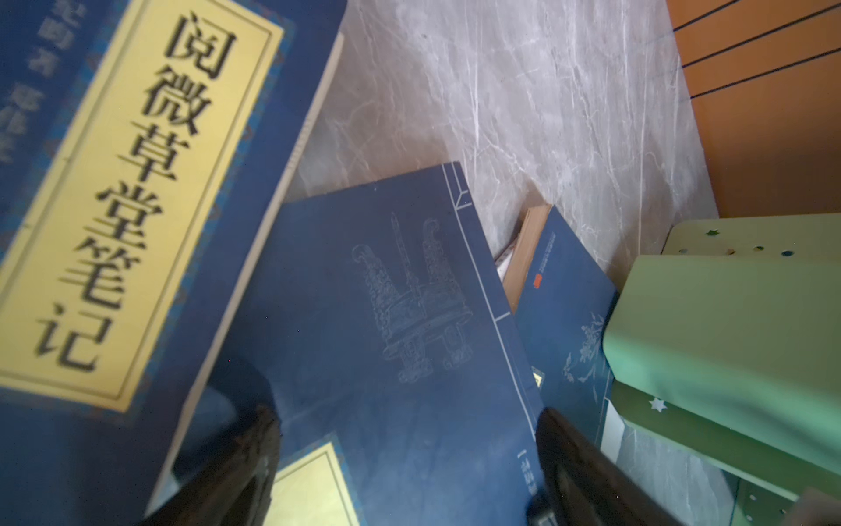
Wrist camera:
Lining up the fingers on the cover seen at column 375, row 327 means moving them one centimetre left and two centimetres up.
